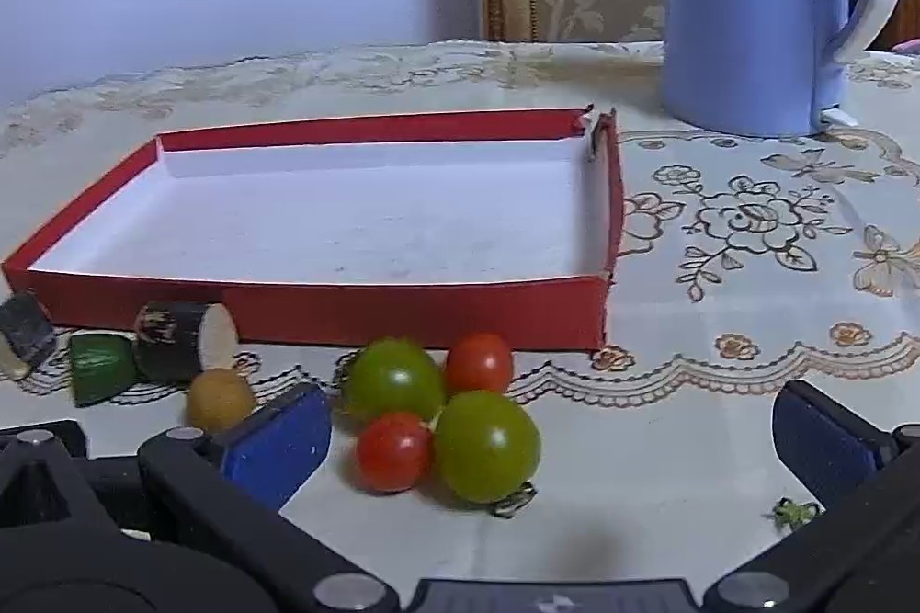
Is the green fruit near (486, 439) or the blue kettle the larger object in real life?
The blue kettle
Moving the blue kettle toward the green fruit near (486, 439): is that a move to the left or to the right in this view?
Left
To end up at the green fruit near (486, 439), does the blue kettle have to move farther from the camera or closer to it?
Closer
